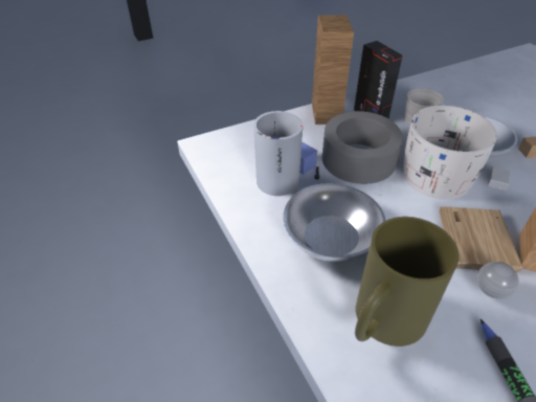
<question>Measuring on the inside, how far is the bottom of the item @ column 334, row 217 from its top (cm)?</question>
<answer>~3.1 centimeters</answer>
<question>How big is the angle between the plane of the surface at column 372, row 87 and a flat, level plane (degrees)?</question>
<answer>~90°</answer>
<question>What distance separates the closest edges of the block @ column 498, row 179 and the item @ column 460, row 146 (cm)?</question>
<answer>~2.0 centimeters</answer>
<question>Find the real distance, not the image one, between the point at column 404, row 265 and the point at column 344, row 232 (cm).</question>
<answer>~10.0 centimeters</answer>
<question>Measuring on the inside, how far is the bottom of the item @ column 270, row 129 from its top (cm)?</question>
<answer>~8.7 centimeters</answer>
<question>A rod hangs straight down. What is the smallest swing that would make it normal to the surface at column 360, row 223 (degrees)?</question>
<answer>~40°</answer>
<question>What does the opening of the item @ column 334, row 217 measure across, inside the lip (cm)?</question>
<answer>~11.3 centimeters</answer>
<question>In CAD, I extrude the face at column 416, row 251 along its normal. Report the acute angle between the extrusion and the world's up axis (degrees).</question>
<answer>~90°</answer>
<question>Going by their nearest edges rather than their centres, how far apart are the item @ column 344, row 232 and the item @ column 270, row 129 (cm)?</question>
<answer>~3.1 centimeters</answer>
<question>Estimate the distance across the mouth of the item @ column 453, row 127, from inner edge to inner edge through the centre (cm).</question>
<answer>~10.0 centimeters</answer>
